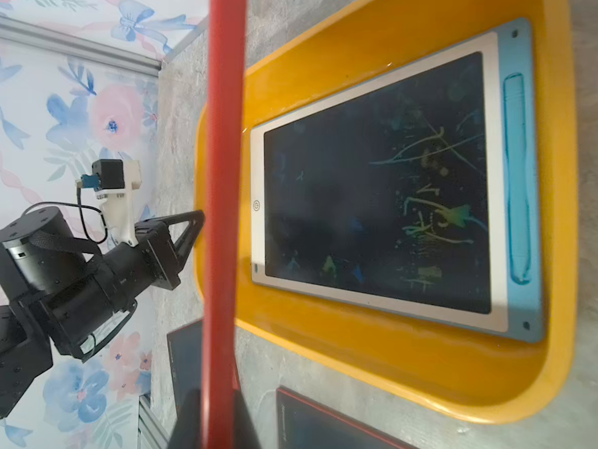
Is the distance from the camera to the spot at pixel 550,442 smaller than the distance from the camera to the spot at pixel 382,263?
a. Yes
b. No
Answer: a
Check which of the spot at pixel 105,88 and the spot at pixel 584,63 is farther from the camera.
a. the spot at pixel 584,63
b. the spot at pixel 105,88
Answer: b
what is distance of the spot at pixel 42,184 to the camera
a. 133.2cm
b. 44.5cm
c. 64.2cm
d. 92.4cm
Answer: c
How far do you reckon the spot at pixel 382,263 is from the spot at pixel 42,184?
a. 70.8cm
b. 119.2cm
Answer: a
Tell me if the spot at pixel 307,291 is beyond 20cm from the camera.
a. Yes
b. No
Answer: a
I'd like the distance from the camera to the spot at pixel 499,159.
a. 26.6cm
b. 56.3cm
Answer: a
